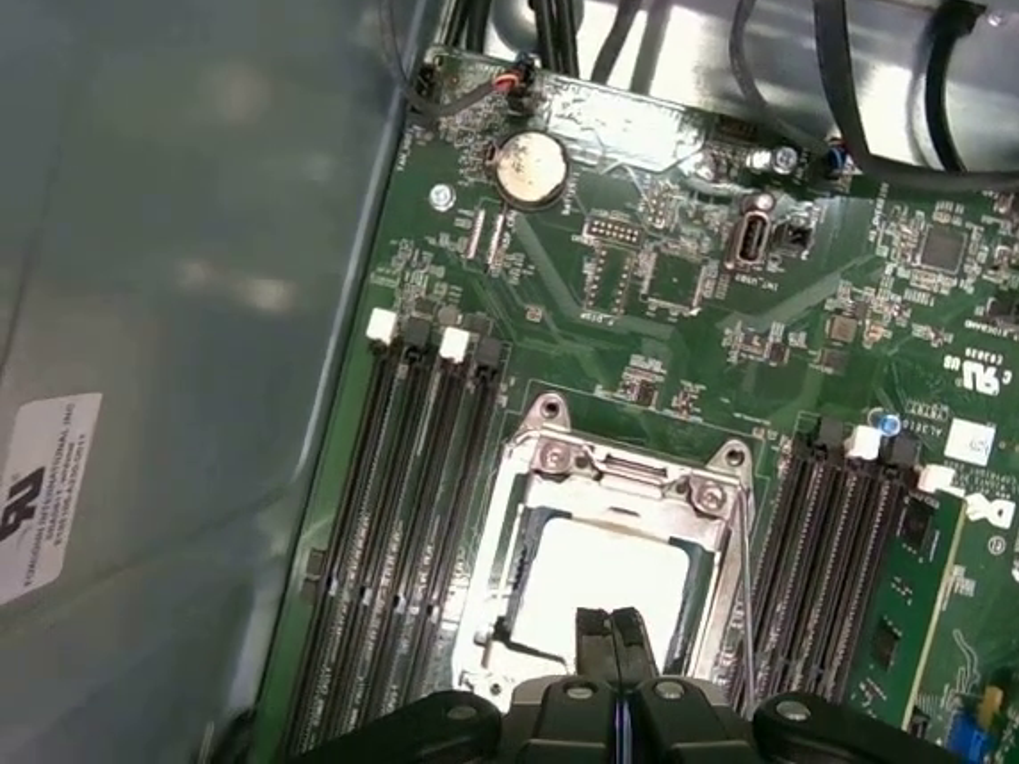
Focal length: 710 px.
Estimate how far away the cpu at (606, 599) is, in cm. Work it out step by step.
Actual size ≈ 4.4 cm
Endpoints: (528, 578), (677, 618)
Size in pixels = √((677 − 528)² + (618 − 578)²) = 154 px
Distance from the camera = focal length × actual size / size in pixels = 710 × 4.4 / 154 = 20.3 cm
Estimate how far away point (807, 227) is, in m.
0.205
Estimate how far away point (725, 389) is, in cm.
20.7
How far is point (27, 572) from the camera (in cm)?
10.0
